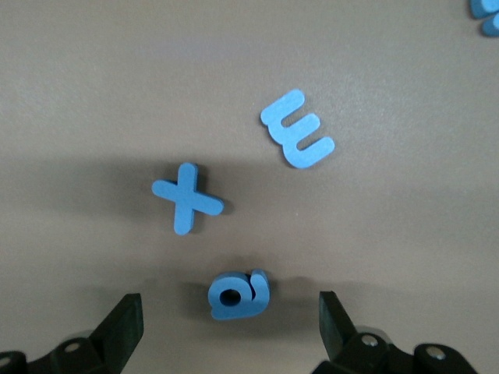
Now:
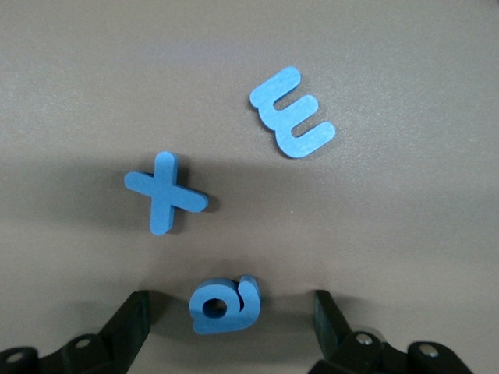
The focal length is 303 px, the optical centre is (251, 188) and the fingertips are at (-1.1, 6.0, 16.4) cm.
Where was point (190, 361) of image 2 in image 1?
[209, 342]
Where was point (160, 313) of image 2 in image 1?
[181, 299]
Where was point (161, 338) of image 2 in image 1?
[184, 321]
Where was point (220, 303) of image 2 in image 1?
[234, 292]
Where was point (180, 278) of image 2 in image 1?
[200, 271]
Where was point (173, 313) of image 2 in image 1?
[194, 301]
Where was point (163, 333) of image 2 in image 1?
[185, 317]
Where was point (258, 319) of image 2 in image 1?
[268, 306]
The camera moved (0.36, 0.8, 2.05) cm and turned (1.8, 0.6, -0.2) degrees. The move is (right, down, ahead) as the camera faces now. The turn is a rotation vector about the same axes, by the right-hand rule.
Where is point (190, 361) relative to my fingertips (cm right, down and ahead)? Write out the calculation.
Match in image 1: (209, 342)
Lens distortion: small
Corrected for the turn = (209, 342) rotated by (-1.8, -0.6, 0.2) degrees = (204, 354)
Parallax in x = 204 - 190 = 14 px
Pixels from centre = 204 - 251 = -47 px
Depth = (focal length · move right - pixels from centre · move ahead) / parallax = (303 · 0.36 - (-47) · 2.05) / 14 = (109.08 - (-96.35)) / 14 = 205.43 / 14 = 14.7 cm
Right of the camera ≈ -3.0 cm
Down from the camera ≈ 8.6 cm
Offset = (right, down, depth) - fingertips = (-3.0, 8.6, 14.7) - (-1.1, 6.0, 16.4) = (-1.9, 2.6, -1.7) cm
Would the fingertips close on that exact spot? no
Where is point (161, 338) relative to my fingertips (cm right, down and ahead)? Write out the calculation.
Match in image 1: (184, 321)
Lens distortion: small
Corrected for the turn = (184, 321) rotated by (-1.8, -0.6, 0.2) degrees = (179, 333)
Parallax in x = 179 - 161 = 18 px
Pixels from centre = 179 - 251 = -72 px
Depth = (focal length · move right - pixels from centre · move ahead) / parallax = (303 · 0.36 - (-72) · 2.05) / 18 = (109.08 - (-147.6)) / 18 = 256.68 / 18 = 14.3 cm
Right of the camera = (x - centre x) · depth / focal length = (161 - 251) · 14.3 / 303 = -4.2 cm
Down from the camera = (y - centre y) · depth / focal length = (338 - 188) · 14.3 / 303 = 7.1 cm
Offset = (right, down, depth) - fingertips = (-4.2, 7.1, 14.3) - (-1.1, 6.0, 16.4) = (-3.1, 1.1, -2.1) cm
Would the fingertips close on that exact spot? maybe
